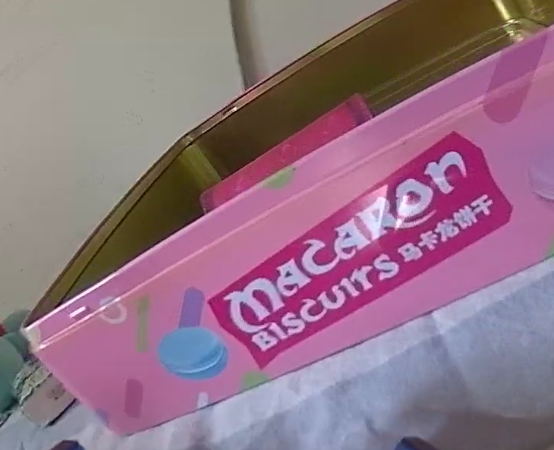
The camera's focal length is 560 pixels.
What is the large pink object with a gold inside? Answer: A biscuit tin
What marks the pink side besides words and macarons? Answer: Colourful sprinkle shapes
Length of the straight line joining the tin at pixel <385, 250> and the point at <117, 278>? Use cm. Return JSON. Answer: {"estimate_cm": 9.6}
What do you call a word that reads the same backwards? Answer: A palindrome
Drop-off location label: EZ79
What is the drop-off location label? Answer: The drop-off location label is EZ79.
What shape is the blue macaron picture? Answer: Round, like an oval
